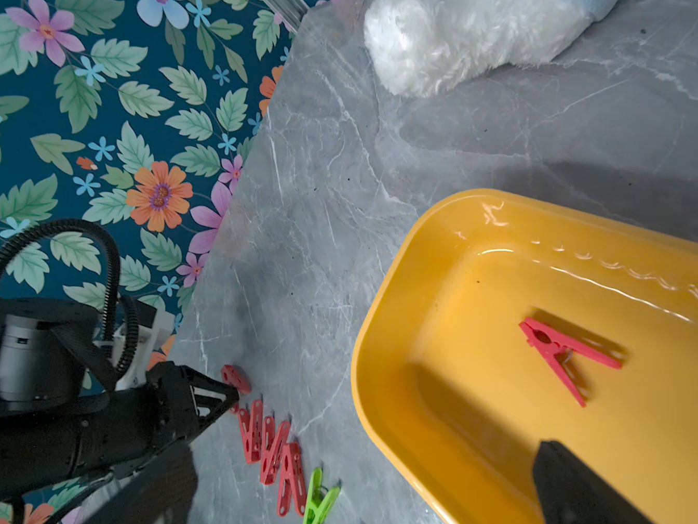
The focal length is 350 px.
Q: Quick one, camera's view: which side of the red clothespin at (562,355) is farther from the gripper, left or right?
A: right
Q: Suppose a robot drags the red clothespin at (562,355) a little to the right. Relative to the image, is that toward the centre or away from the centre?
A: away from the centre
